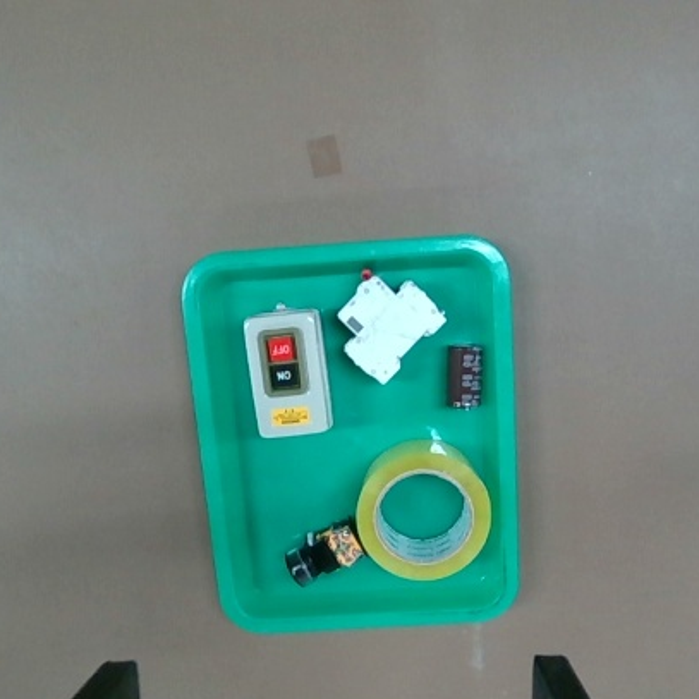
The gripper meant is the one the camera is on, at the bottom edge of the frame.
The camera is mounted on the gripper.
Q: Say whether the arm needs to shift left or right to align with the tape located at (419, 559).
A. left
B. right
A: B.
Q: How far do I need to slide sideways to line up with the green tray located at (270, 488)?
A. right: 8.9 centimeters
B. left: 8.9 centimeters
A: B.
Q: How much reach is still needed along the approach axis to get level with the green tray?
A. 164.2 centimeters
B. 104.8 centimeters
C. 42.7 centimeters
D. 66.9 centimeters
A: C.
